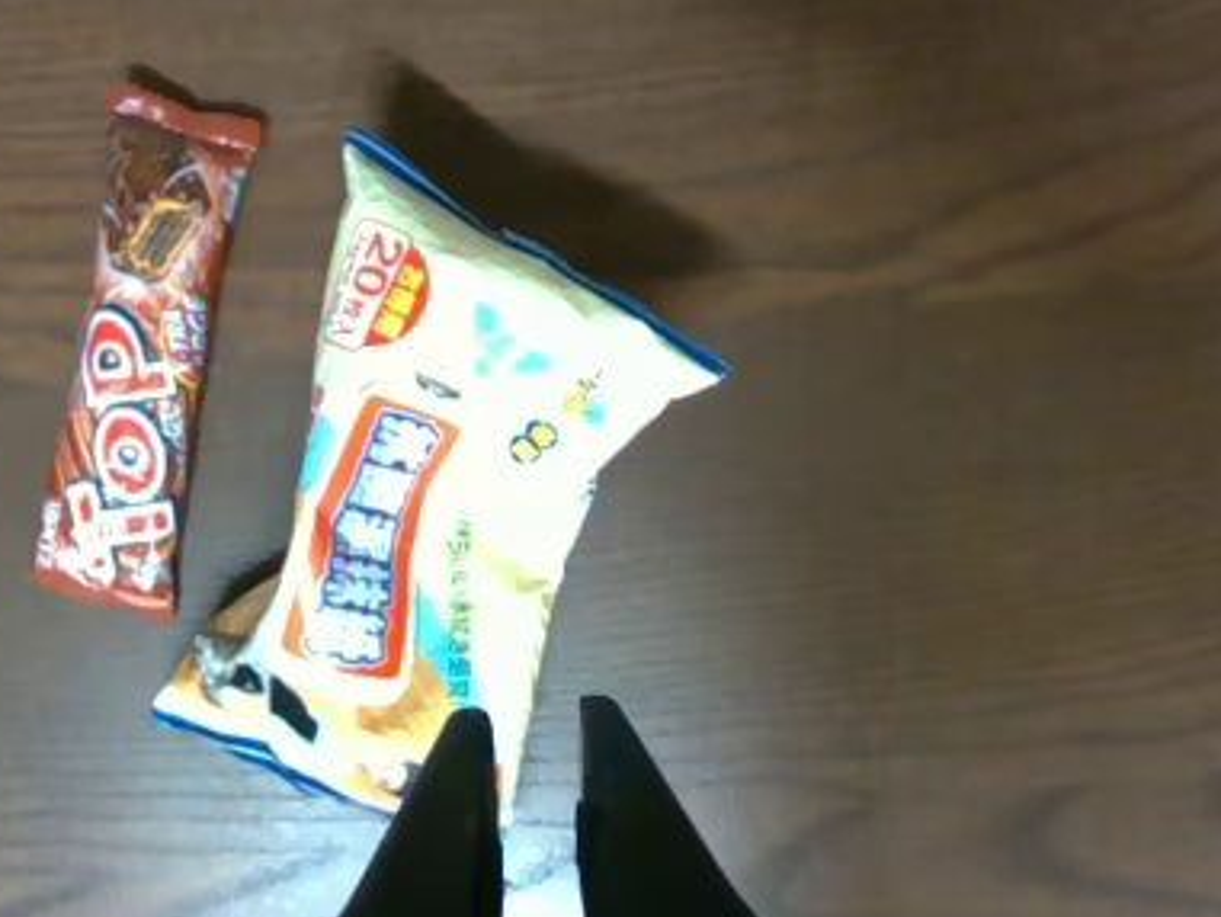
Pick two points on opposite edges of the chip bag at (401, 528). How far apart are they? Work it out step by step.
Physical size ≈ 19.5 cm
Edge pixels: (282, 772), (539, 248)
Size in the image = sqrt((539 - 282)^2 + (772 - 248)^2) = 584 px
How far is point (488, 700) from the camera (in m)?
0.343
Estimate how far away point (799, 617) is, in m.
0.374
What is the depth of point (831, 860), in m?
0.379
